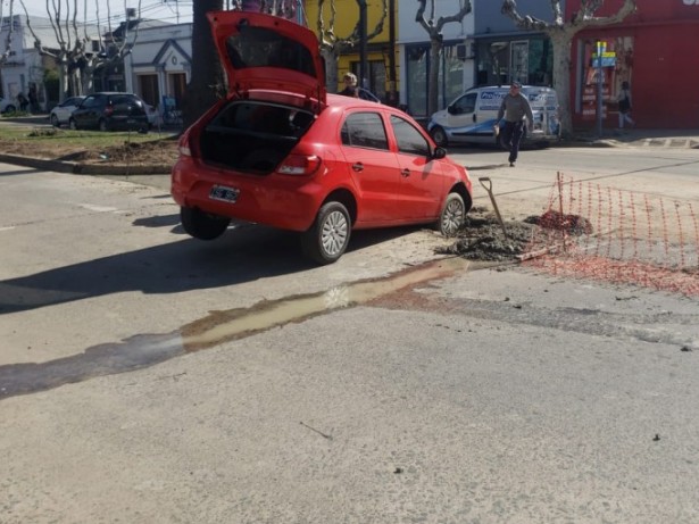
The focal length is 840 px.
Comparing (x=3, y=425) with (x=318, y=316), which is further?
(x=318, y=316)

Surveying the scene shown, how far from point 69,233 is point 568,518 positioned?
7.93 metres

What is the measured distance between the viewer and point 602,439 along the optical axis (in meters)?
4.40

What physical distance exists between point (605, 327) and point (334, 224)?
10.1 ft

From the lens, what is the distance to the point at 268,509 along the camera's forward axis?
12.3 feet

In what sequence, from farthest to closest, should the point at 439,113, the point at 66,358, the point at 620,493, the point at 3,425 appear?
the point at 439,113
the point at 66,358
the point at 3,425
the point at 620,493

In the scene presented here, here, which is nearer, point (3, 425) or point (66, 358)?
point (3, 425)

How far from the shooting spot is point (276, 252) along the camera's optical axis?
921 centimetres

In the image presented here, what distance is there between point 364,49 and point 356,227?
1857cm

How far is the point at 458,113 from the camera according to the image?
24042 mm

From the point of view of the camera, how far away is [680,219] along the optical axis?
36.9ft

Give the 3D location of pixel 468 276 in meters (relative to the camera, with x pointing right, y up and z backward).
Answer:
(1.19, -0.15, -8.25)

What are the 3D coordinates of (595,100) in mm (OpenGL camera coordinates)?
(8979, 5903, -30241)

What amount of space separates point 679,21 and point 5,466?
1131 inches

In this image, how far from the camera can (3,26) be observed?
6319 cm

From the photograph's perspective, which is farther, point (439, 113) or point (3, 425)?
point (439, 113)

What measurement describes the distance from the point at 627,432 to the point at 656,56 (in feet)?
90.0

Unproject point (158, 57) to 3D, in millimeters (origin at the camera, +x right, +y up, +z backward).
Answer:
(-11429, 12263, -50510)

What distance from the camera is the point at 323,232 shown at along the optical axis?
832cm

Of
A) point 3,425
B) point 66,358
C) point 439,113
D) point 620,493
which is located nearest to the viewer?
point 620,493

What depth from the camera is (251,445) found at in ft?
14.4

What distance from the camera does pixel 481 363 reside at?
18.5 ft

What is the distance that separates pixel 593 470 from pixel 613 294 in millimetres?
3676
